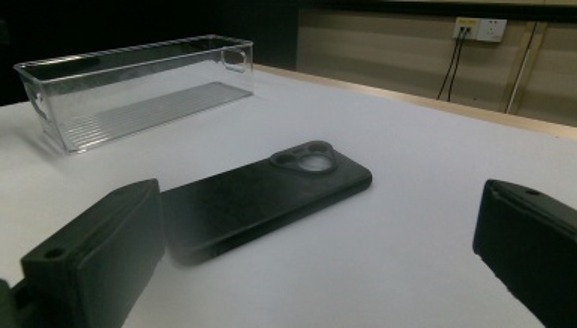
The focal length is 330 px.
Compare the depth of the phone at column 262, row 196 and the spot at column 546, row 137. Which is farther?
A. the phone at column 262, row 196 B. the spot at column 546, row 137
B. the spot at column 546, row 137
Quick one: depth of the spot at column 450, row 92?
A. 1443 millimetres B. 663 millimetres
A. 1443 millimetres
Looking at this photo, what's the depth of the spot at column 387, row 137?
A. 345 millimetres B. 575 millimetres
A. 345 millimetres
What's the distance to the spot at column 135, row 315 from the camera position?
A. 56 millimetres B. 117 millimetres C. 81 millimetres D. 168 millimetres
D. 168 millimetres
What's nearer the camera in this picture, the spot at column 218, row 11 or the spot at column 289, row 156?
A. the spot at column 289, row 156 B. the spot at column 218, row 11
A. the spot at column 289, row 156
